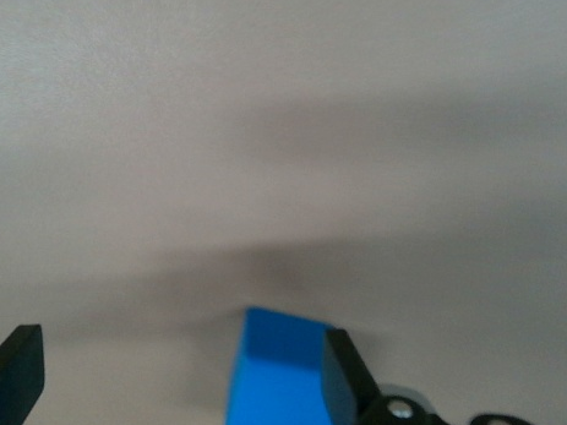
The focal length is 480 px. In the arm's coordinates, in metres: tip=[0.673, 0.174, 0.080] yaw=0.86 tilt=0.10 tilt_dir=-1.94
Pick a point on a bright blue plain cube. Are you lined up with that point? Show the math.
Bright blue plain cube: pixel (277, 413)
Going straight down, the gripper lands at: (212, 255)
Gap right in the picture: about 0.033 m
Gap up in the picture: about -0.058 m
Picture right, in the arm's axes = (cos(yaw), sin(yaw)) = (cos(0.86), sin(0.86)) = (0.652, 0.758)
Picture up, in the arm's axes = (-sin(yaw), cos(yaw)) = (-0.758, 0.652)
Move = gap right * picture right + gap up * picture up = 0.033 * (0.652, 0.758) + (-0.058) * (-0.758, 0.652) = (0.065, -0.013) m
Goal = tip + move = (0.673, 0.174) + (0.065, -0.013) = (0.738, 0.161) m
Length of the move = sqrt(0.065^2 + (-0.013)^2) = 0.066 m
Lined up (within 0.02 m)? 0.066 >= 0.02, so no
